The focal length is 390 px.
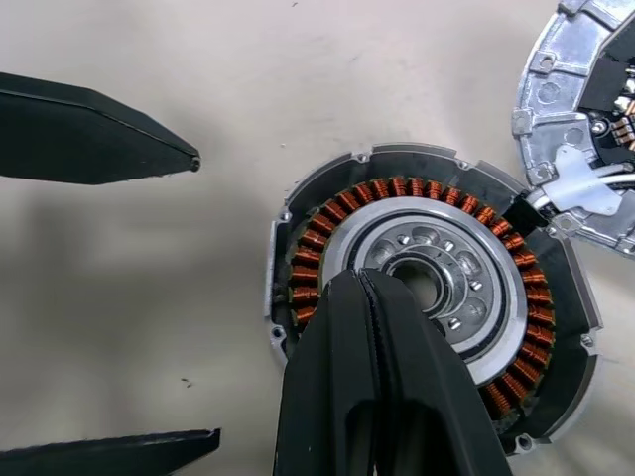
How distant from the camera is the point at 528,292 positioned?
0.12 metres

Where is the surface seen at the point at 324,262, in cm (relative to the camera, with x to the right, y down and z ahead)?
(0.3, 0.7, 11.1)

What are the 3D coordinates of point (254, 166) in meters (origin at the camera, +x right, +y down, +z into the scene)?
(-0.023, -0.028, 0.152)

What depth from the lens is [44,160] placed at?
95mm

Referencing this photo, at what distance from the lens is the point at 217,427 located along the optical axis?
0.11 metres

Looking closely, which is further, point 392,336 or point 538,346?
point 538,346

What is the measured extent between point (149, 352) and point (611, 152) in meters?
0.15

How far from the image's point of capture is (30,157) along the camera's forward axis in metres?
0.09

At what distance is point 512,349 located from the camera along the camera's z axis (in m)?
0.10

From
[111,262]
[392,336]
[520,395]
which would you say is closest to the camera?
[392,336]

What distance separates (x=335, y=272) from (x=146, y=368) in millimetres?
62

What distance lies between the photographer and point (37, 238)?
130mm

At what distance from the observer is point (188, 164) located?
112 mm

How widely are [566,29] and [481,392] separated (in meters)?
0.10

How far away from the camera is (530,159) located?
0.12m

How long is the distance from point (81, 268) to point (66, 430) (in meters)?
0.05

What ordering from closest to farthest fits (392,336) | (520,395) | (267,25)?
(392,336) → (520,395) → (267,25)

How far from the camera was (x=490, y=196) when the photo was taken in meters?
0.13

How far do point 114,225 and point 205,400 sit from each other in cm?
6.7

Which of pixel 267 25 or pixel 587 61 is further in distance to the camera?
pixel 267 25

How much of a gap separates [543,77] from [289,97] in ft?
0.32

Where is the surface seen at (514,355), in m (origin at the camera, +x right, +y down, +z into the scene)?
(0.053, 0.031, 0.104)

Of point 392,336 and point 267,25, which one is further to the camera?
point 267,25
